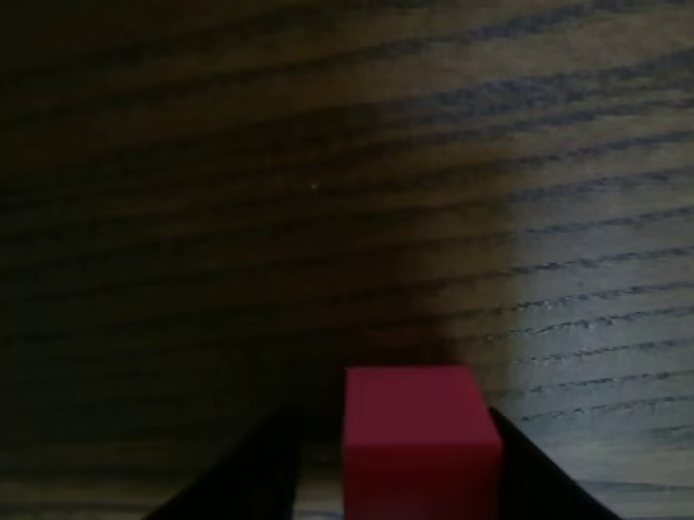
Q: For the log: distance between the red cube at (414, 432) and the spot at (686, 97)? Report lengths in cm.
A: 8.3 centimeters
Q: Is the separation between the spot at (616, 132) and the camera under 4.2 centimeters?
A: no
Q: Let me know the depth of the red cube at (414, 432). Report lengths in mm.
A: 77 millimeters
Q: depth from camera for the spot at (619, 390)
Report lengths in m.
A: 0.100 meters
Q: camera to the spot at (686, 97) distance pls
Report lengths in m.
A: 0.087 meters
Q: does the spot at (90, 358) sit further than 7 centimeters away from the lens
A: yes
